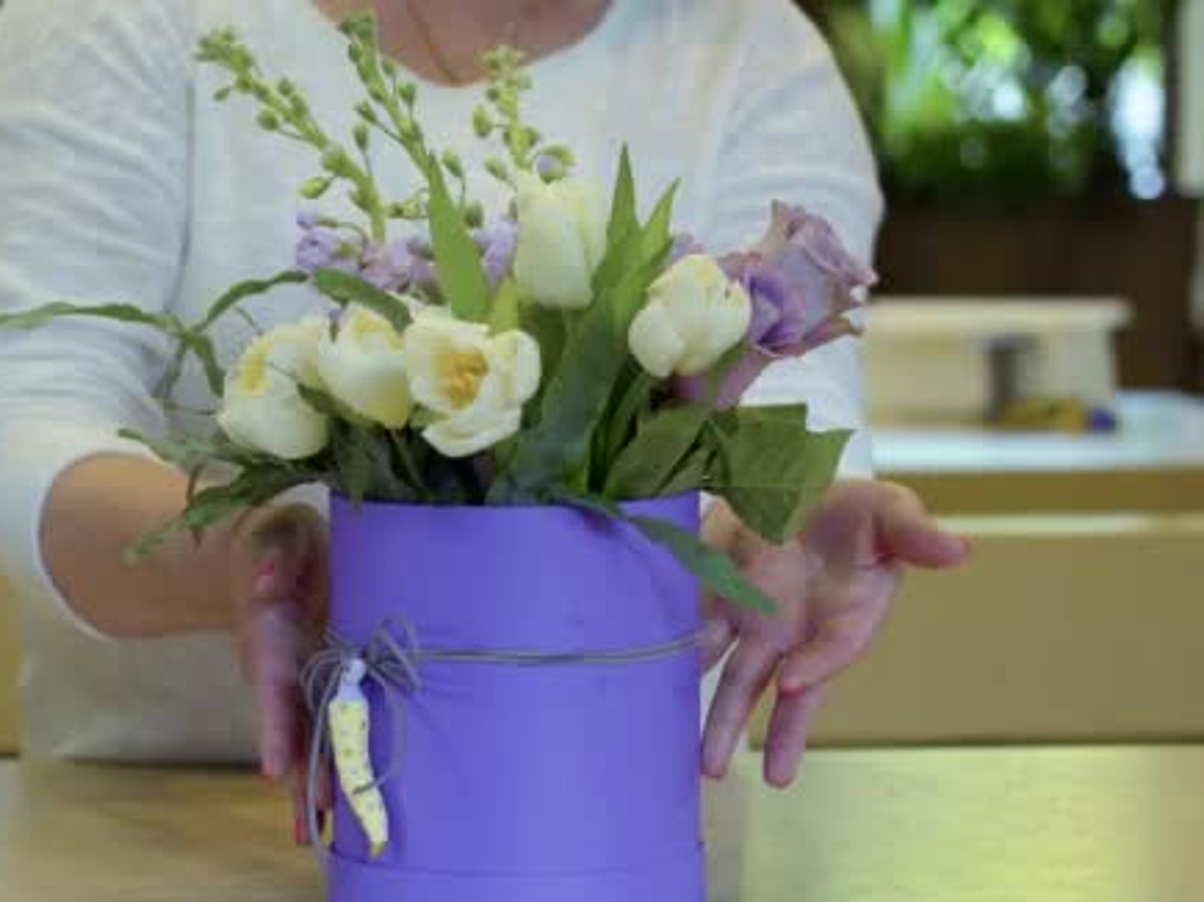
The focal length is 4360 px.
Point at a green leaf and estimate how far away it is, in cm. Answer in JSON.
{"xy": [585, 380], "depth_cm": 183.4}
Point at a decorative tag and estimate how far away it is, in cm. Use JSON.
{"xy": [358, 756], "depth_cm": 190.1}
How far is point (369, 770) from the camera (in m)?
1.91
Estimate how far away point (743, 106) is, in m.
2.52
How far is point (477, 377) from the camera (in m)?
1.80
